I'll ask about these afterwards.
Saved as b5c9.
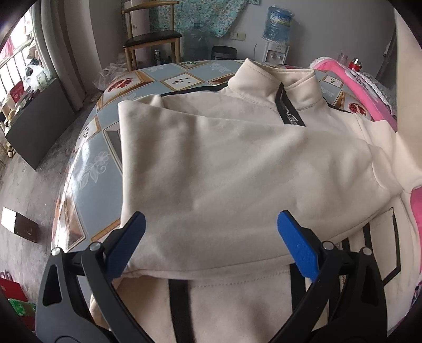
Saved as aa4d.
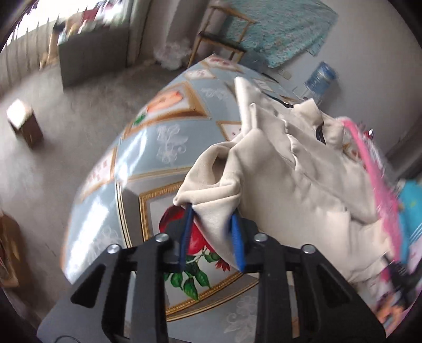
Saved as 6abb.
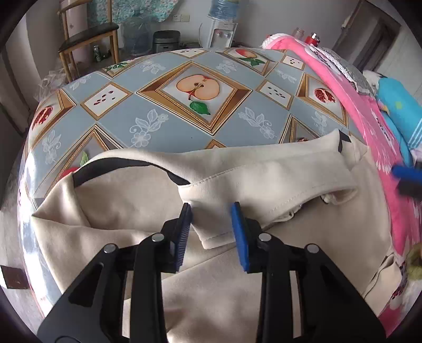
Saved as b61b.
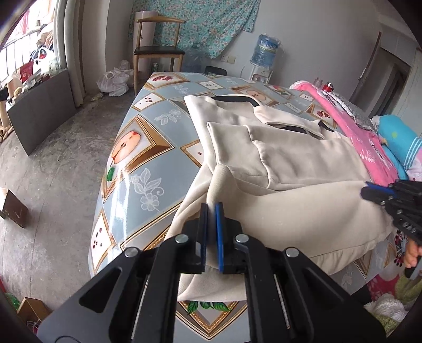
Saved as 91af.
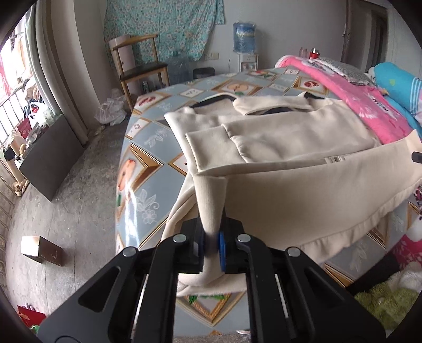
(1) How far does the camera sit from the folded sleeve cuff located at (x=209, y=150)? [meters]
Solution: Looking through the camera, the folded sleeve cuff located at (x=209, y=150) is about 0.251 meters away.
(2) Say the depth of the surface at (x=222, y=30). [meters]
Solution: The camera's distance to the surface at (x=222, y=30) comes out to 1.365 meters.
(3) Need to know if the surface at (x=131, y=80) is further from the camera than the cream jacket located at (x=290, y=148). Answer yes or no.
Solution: yes
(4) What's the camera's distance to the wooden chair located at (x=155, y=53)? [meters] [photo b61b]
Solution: From the lens, the wooden chair located at (x=155, y=53) is about 0.939 meters away.
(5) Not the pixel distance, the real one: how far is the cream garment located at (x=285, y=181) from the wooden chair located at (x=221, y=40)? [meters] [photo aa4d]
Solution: The real-world distance between the cream garment located at (x=285, y=181) and the wooden chair located at (x=221, y=40) is approximately 1.393 meters.
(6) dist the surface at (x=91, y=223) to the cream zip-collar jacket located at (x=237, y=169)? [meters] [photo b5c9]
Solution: The distance separating the surface at (x=91, y=223) and the cream zip-collar jacket located at (x=237, y=169) is roughly 0.167 meters.
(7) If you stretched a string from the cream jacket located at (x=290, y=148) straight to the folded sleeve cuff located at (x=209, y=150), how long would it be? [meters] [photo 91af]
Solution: A straight line from the cream jacket located at (x=290, y=148) to the folded sleeve cuff located at (x=209, y=150) would be 0.143 meters long.
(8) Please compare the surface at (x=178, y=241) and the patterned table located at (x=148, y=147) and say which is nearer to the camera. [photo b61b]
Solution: Between the surface at (x=178, y=241) and the patterned table located at (x=148, y=147), the one closer to the camera is the surface at (x=178, y=241).
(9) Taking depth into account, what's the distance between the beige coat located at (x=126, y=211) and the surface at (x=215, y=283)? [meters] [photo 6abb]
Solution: The vector from the beige coat located at (x=126, y=211) to the surface at (x=215, y=283) has a length of 0.092 meters.
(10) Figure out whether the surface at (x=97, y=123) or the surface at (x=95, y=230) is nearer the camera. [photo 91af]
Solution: Between the surface at (x=97, y=123) and the surface at (x=95, y=230), the nearer to the camera turns out to be the surface at (x=95, y=230).
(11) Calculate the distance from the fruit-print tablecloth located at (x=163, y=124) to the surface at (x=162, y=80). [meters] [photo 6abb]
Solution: Going straight from the fruit-print tablecloth located at (x=163, y=124) to the surface at (x=162, y=80) covers 0.099 meters.
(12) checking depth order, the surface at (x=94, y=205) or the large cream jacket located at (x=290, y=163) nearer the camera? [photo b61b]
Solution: From the camera's viewpoint, the closer of the surface at (x=94, y=205) and the large cream jacket located at (x=290, y=163) is the large cream jacket located at (x=290, y=163).
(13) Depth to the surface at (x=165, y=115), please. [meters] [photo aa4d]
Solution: From the lens, the surface at (x=165, y=115) is about 0.213 meters away.
